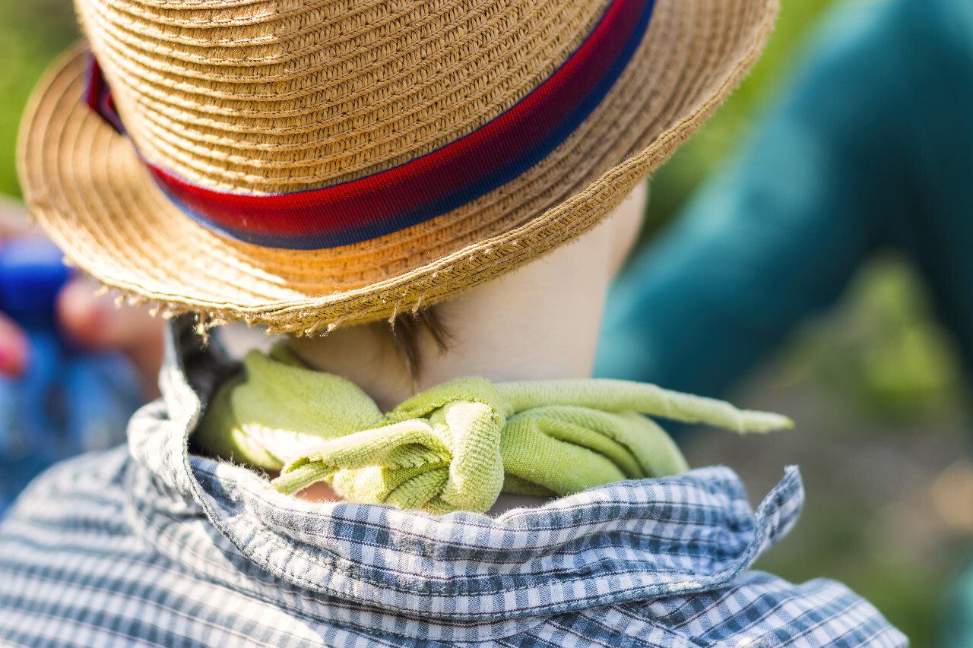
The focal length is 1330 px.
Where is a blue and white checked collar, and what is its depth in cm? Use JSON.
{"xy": [424, 545], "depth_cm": 37.4}
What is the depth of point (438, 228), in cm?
39.8
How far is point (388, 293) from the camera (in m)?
0.376
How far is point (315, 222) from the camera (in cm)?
40.1
